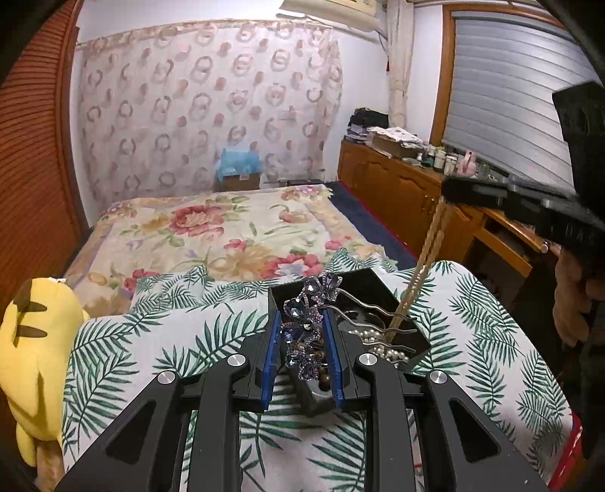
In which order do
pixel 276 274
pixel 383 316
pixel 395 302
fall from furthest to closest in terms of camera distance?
pixel 276 274 → pixel 383 316 → pixel 395 302

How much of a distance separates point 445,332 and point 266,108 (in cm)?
199.3

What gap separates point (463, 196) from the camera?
4.45 inches

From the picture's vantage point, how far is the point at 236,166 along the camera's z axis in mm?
1769

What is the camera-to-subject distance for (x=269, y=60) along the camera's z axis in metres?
1.381

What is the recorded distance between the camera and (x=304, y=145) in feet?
6.323

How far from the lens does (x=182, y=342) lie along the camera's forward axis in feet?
0.741

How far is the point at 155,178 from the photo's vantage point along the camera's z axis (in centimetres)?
159.6

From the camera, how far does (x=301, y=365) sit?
112mm

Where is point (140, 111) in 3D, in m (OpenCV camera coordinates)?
(-1.264, -1.138, 1.214)

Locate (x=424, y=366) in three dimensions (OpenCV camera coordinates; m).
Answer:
(0.147, 0.130, 0.229)

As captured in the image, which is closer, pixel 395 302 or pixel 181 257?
pixel 395 302

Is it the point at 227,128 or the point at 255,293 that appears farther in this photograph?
the point at 227,128

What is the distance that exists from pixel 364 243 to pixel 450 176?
0.862 m

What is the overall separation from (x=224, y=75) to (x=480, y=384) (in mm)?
2138

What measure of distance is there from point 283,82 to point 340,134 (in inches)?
30.22

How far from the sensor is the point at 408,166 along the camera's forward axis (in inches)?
55.94
